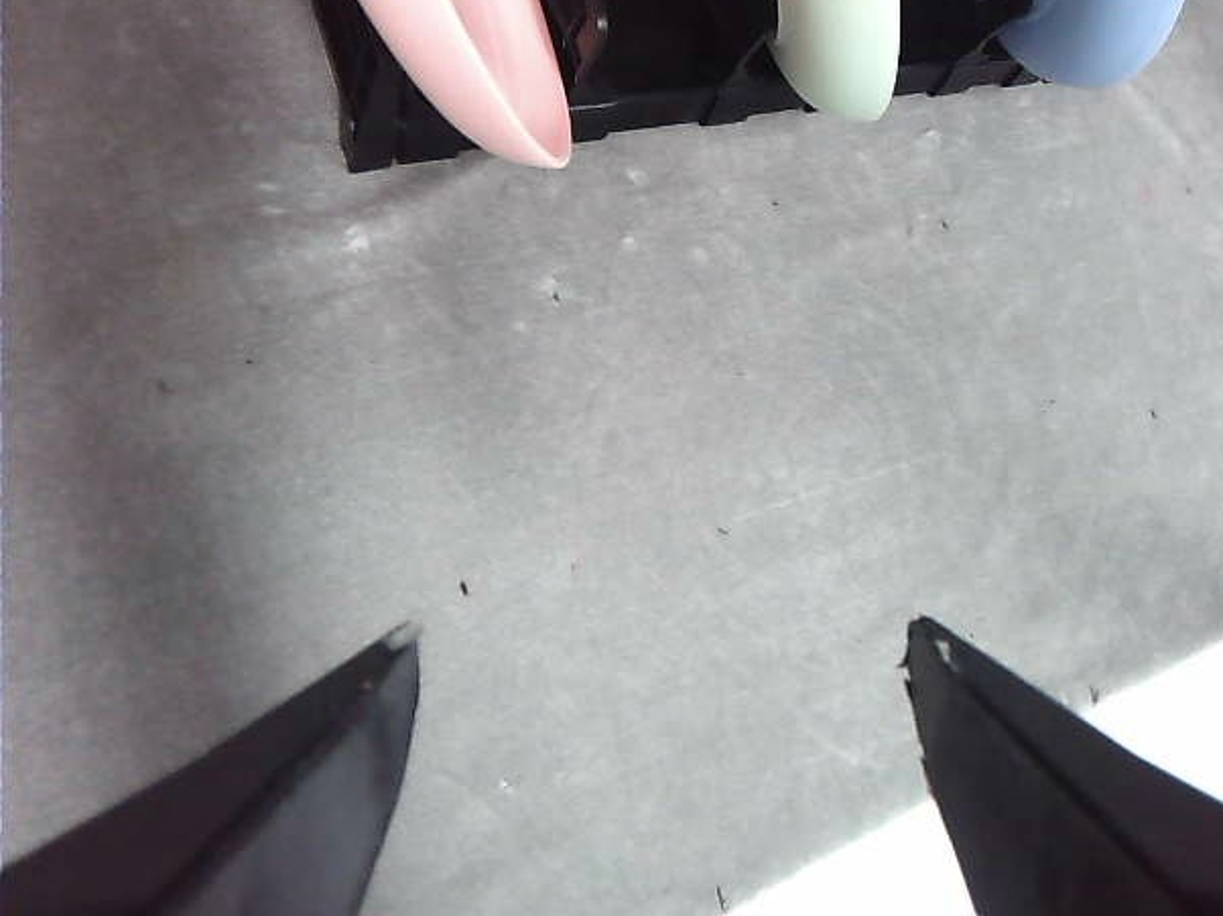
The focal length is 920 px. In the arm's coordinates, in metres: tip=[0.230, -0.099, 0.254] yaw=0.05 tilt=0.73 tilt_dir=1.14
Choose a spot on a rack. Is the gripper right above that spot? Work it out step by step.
Rack: pixel (651, 45)
Going straight down, the gripper lands at: (423, 677)
Offset right in the picture ≈ 0.074 m
Offset up in the picture ≈ 0.266 m
Picture right, in the arm's axes = (cos(yaw), sin(yaw)) = (cos(0.05), sin(0.05)) = (0.999, 0.050)
Picture up, in the arm's axes = (-sin(yaw), cos(yaw)) = (-0.050, 0.999)
Move = offset right × picture right + offset up × picture up = 0.074 × (0.999, 0.050) + 0.266 × (-0.050, 0.999) = (0.061, 0.269) m
Target = tip + move = (0.230, -0.099) + (0.061, 0.269) = (0.291, 0.170) m
Distance to move = √(0.061² + 0.269²) = 0.276 m
Lined up (within 0.02 m)? 0.276 ≥ 0.02, so no
